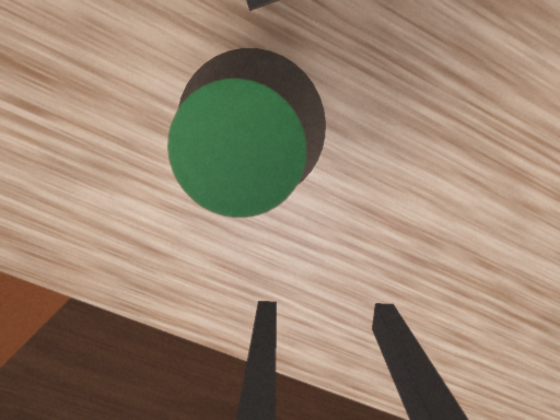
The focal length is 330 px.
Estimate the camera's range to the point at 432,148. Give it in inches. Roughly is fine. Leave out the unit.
9

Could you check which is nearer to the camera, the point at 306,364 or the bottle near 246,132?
bottle near 246,132

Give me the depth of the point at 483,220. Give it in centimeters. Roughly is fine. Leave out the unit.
25

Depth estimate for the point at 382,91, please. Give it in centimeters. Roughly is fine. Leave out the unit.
22

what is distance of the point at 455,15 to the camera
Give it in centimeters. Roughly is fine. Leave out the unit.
21

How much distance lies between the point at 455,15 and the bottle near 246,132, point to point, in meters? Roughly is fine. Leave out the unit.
0.21

